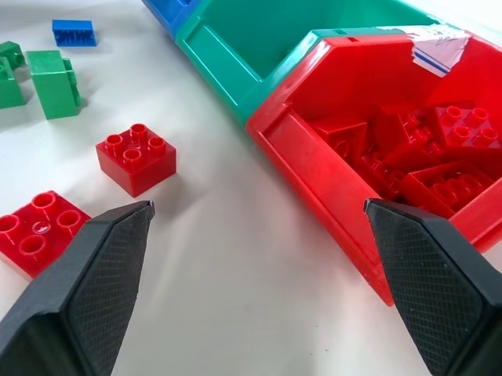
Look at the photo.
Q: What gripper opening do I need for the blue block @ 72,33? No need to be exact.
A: approx. 2 cm
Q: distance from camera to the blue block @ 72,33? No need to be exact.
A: approx. 25 cm
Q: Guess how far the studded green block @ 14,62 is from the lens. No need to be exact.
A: approx. 22 cm
